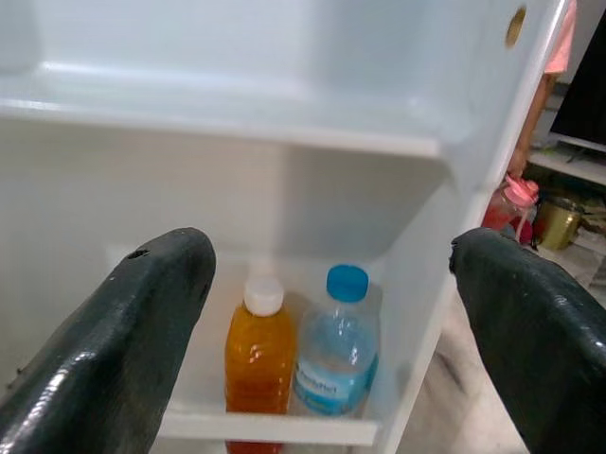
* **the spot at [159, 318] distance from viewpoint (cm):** 6.9
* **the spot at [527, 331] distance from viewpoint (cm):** 7.1
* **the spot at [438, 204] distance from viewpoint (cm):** 22.4
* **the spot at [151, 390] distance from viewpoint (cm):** 6.9
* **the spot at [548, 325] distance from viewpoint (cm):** 6.6
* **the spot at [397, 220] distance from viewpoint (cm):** 27.9
